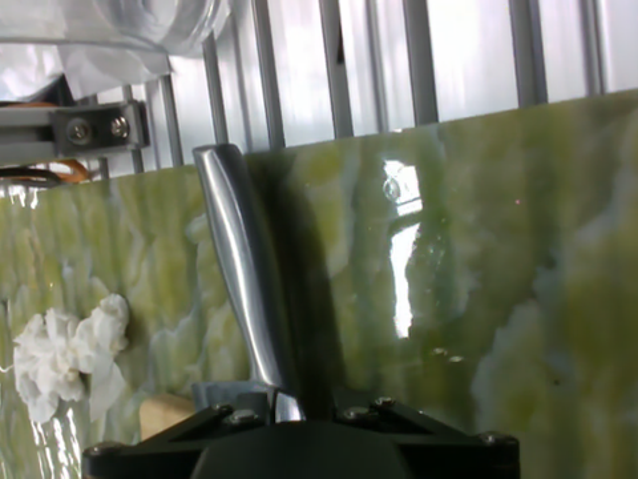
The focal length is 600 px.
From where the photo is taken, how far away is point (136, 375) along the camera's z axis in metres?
0.390

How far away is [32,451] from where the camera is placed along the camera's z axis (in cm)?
52.9

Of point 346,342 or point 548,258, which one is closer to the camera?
point 548,258

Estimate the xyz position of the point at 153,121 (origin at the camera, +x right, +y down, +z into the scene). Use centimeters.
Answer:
(-9.4, -6.7, 33.9)

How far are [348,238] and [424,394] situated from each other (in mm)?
70

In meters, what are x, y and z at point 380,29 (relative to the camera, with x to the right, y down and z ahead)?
(0.024, -0.080, 0.230)

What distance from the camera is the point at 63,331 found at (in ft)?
1.388

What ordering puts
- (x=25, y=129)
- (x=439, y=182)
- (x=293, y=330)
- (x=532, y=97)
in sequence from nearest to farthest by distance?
(x=532, y=97) → (x=439, y=182) → (x=293, y=330) → (x=25, y=129)

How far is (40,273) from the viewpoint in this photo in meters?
0.462

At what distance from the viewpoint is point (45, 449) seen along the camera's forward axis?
0.507 m

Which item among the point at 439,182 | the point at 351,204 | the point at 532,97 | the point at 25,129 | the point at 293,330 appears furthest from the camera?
the point at 25,129

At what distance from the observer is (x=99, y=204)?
0.389m

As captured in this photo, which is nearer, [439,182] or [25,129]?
[439,182]

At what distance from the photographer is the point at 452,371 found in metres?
0.230

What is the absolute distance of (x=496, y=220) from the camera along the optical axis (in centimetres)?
20.8

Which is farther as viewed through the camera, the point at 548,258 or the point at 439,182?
the point at 439,182

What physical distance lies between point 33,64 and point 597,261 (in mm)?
358

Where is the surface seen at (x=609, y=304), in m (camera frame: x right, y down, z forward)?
(0.090, 0.020, 0.188)

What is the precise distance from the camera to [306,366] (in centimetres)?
28.3

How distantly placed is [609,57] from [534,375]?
0.105 meters

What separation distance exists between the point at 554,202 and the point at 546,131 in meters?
0.023

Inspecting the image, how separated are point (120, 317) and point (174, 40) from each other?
0.584 feet

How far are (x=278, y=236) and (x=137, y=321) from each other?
0.146 meters
